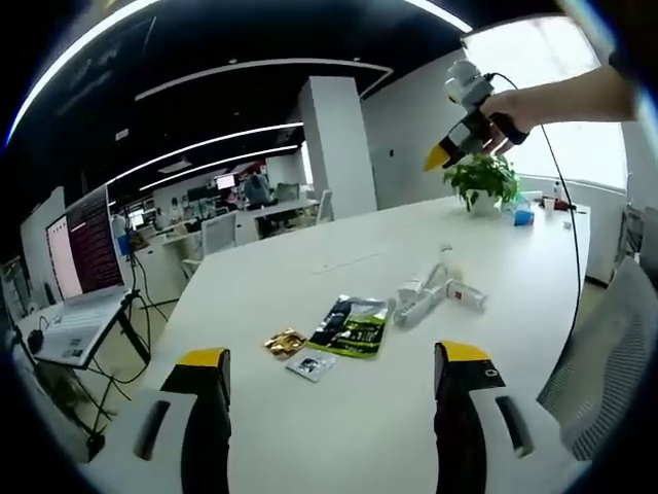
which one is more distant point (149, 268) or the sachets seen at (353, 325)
It would be point (149, 268).
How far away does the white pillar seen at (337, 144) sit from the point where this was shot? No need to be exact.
It's about 2.8m away.
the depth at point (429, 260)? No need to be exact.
It's 0.6m away.
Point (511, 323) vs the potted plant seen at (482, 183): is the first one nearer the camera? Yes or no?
yes
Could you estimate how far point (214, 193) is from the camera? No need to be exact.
The camera is 4.7m from point (214, 193).
